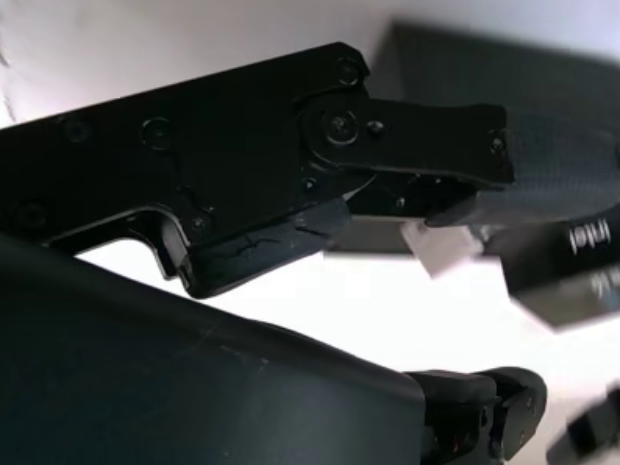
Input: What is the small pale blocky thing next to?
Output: A dark box-like object with lettering
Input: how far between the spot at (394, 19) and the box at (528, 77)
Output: 4.5 centimetres
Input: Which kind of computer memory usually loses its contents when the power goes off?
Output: RAM
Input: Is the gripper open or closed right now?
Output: It looks open
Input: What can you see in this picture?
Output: Black mechanical gripper parts, a blurry dark box-like object with pale lettering, a small pale block-like thing, and a white surface.
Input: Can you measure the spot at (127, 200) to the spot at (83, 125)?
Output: 1.0 centimetres
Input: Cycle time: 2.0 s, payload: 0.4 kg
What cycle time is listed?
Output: 2.0 s
